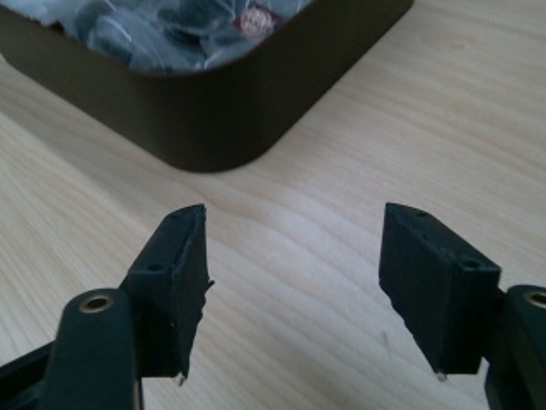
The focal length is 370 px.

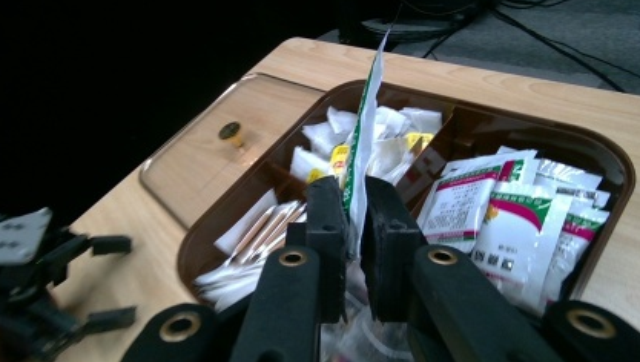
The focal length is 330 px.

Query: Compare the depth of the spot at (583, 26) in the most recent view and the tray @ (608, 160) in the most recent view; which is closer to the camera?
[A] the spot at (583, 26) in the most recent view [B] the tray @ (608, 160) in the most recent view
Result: B
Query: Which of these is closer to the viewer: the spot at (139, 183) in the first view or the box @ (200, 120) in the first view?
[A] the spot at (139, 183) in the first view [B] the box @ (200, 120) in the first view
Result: B
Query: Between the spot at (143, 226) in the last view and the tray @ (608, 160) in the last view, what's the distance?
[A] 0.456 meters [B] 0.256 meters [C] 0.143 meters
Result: A
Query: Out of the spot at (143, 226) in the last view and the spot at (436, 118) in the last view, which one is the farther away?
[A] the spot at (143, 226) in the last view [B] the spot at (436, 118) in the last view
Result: A
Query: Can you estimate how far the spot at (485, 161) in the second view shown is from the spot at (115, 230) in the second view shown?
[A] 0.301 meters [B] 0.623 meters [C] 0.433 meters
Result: C
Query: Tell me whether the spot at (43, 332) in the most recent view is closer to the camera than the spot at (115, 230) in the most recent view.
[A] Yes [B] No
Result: A
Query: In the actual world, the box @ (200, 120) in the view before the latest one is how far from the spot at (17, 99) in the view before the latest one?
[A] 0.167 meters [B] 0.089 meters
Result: A
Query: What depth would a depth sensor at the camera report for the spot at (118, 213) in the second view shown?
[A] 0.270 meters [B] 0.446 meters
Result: B
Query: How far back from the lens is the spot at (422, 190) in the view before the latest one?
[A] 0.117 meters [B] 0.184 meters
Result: B
